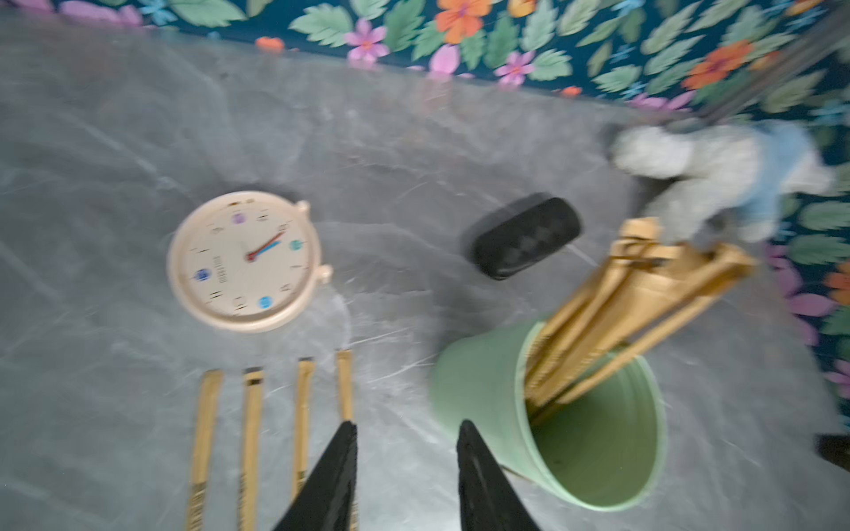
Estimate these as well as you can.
| the green cup lateral offset from jaws | Right by 13 centimetres |
| fingertips → the cream round clock | 24 centimetres |
| Fingers up or down in cam image for the green cup | Down |
| the green cup forward distance from tips along the gripper's axis | 7 centimetres |
